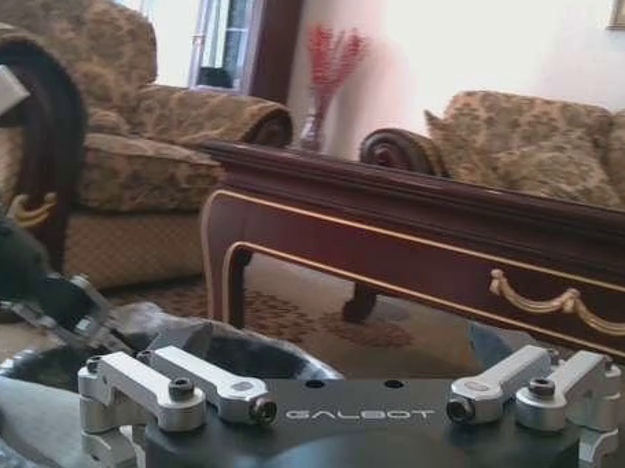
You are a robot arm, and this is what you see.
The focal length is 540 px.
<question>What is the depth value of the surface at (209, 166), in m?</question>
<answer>~1.625m</answer>
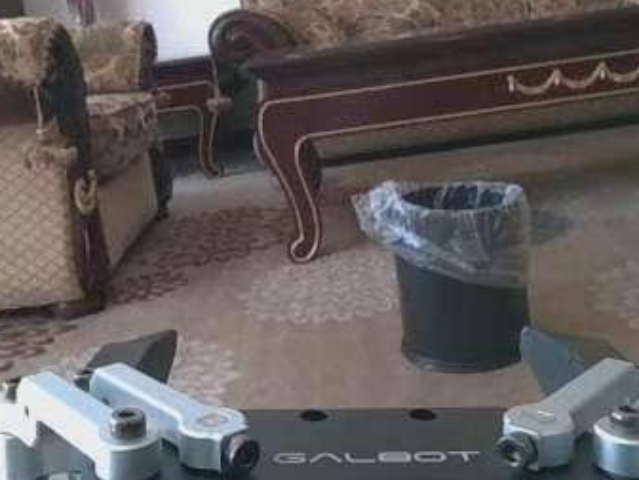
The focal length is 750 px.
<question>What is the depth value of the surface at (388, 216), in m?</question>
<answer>~1.223m</answer>
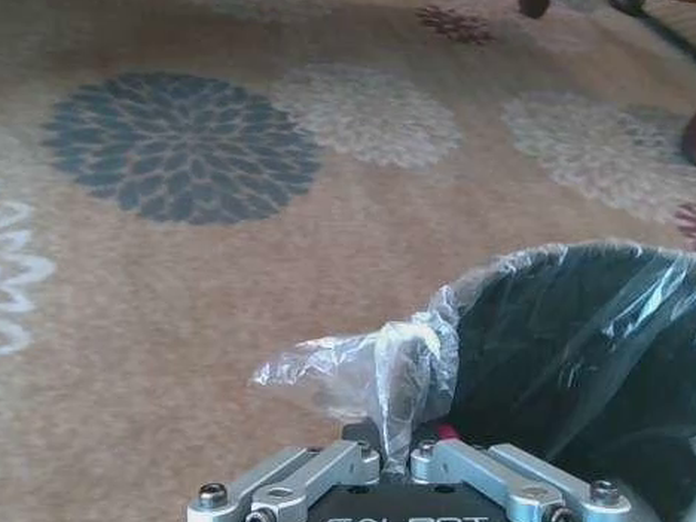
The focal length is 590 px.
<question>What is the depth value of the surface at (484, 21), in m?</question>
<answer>~1.550m</answer>
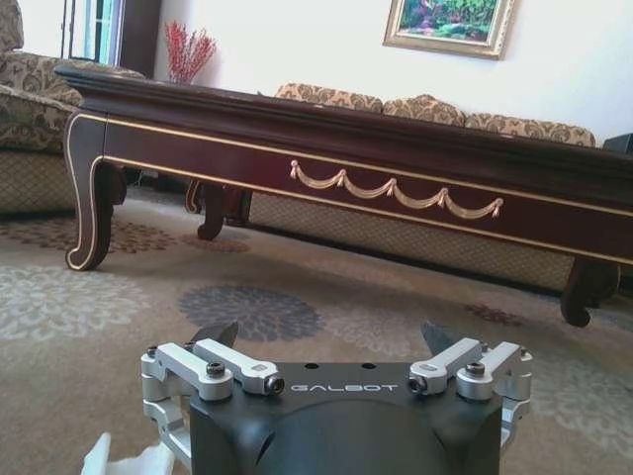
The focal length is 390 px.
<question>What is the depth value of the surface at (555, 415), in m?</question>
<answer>~0.745m</answer>
